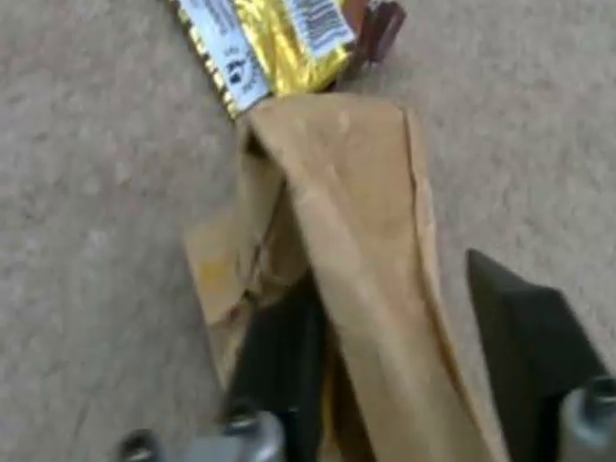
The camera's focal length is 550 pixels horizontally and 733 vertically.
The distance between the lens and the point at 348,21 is 21.1 cm.
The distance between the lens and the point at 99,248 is 16.3 cm.
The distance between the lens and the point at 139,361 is 15.3 cm.
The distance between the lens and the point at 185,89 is 19.0 cm.
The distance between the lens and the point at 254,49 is 19.3 cm.
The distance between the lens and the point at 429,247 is 13.2 cm.
